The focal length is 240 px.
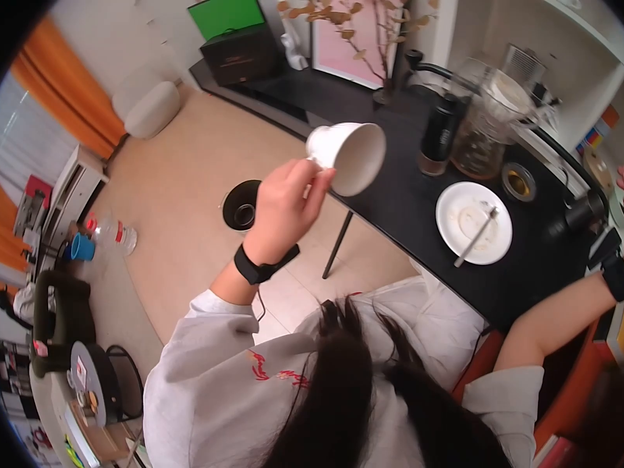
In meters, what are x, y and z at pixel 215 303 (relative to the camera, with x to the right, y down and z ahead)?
(-0.137, 0.095, 0.305)

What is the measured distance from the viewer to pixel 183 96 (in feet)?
6.949

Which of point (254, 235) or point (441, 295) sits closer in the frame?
point (254, 235)

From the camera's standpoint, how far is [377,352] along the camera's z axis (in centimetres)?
37.2

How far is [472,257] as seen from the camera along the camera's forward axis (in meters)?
0.308

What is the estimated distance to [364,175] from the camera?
315 mm

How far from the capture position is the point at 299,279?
1.138 meters

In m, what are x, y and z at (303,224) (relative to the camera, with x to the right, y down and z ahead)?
(-0.010, -0.010, 0.270)

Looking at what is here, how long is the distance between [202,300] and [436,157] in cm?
43.5

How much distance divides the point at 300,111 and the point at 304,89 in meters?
0.138

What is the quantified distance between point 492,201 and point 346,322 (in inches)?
14.30

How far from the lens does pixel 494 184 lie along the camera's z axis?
340mm

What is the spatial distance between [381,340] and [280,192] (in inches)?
12.92

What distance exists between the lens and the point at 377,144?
0.297 metres

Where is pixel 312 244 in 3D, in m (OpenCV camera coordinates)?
(0.003, 0.051, 1.215)

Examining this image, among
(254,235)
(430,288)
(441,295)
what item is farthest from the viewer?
(430,288)

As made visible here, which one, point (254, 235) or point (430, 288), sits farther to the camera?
point (430, 288)

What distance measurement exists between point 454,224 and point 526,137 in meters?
0.311

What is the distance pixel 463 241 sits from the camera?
0.327 metres

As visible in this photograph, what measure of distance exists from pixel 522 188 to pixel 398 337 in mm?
390

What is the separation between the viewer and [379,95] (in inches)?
31.83

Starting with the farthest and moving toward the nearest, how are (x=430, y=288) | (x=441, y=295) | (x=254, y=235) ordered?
(x=430, y=288)
(x=441, y=295)
(x=254, y=235)
